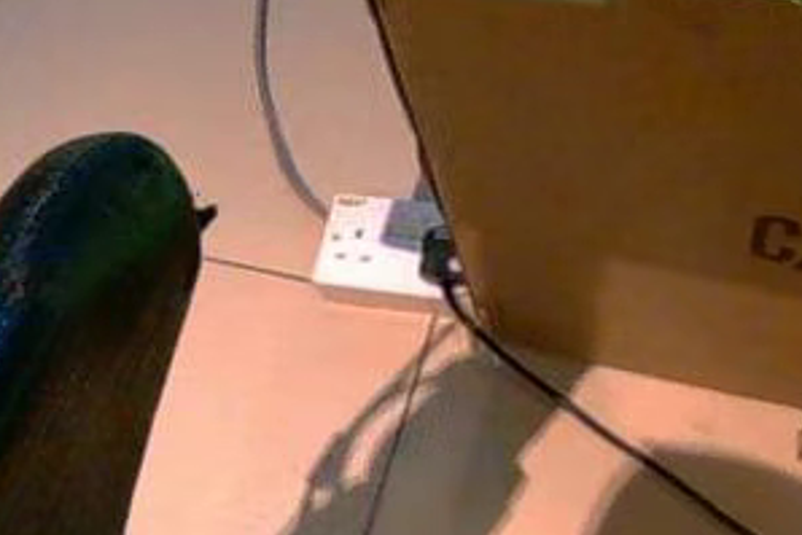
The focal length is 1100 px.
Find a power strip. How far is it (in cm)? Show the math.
Position in the image: (383, 245)
Edge pixels: (318, 247), (421, 247)
Span in pixels = 421 - 318 = 103 px
Actual span ≈ 8.2 cm
Depth = focal length · actual span / span in pixels = 1100 · 8.2 / 103 = 87.6 cm
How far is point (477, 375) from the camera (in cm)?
81.1
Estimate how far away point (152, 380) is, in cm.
9.3
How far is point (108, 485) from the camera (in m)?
0.080
